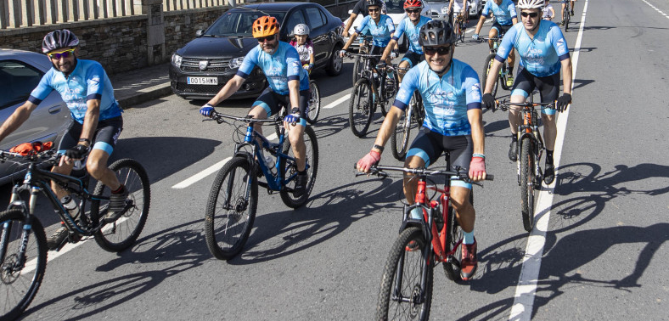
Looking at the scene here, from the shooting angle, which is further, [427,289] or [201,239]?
[201,239]

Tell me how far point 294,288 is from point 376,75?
5.83 metres

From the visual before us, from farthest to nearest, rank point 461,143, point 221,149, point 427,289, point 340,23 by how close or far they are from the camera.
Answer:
point 340,23 > point 221,149 > point 461,143 > point 427,289

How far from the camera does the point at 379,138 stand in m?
4.52

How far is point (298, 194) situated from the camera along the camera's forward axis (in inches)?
271

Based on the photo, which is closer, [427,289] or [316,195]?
[427,289]

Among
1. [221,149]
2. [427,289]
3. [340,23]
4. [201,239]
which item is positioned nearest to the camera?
[427,289]

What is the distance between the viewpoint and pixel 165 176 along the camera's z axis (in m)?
8.18

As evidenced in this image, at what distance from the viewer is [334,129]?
1065 centimetres

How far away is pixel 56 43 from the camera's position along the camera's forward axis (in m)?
5.35

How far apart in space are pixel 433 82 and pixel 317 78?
1095 centimetres

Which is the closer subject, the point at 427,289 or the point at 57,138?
the point at 427,289

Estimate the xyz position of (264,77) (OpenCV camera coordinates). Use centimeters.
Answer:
(-117, -138, 1231)

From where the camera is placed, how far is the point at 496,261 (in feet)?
18.8

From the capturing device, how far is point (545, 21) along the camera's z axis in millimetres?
7367

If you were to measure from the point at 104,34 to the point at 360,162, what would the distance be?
1198 centimetres

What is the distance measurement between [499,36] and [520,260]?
8.62 meters

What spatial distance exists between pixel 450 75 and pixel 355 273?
5.32 feet

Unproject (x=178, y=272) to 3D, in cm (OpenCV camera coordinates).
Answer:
(-117, 84, 552)

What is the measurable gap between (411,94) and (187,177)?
3.83 metres

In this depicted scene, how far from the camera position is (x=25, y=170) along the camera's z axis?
6.98m

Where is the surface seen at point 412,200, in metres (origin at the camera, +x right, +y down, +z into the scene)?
(0.51, 0.27, 4.88)

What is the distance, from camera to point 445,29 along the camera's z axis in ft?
15.6
